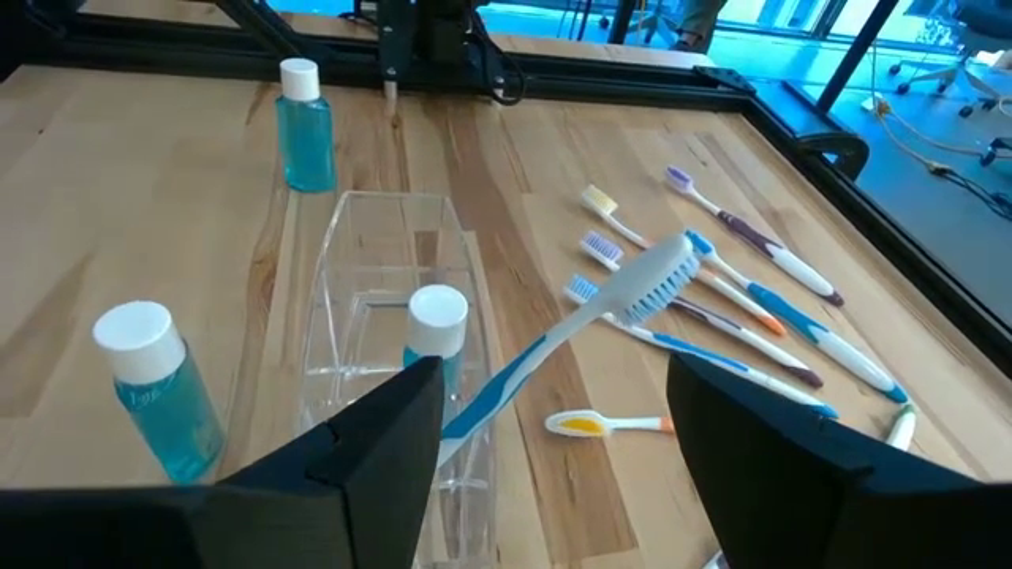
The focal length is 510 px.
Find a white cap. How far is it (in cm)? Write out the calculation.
Location: (135, 332)
Opposite edges: (121, 305), (159, 380)
Apparent size = √((159 − 121)² + (380 − 305)²) = 84 px
Physical size ≈ 2.9 cm
Depth = focal length × physical size / apparent size = 510 × 2.9 / 84 = 17.6 cm
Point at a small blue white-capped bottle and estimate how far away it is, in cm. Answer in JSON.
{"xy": [155, 376], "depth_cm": 17.8}
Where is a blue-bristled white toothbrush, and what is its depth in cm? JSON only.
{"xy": [810, 329], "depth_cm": 35.2}
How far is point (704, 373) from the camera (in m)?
0.09
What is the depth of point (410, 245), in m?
0.36
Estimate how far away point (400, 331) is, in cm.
30.2
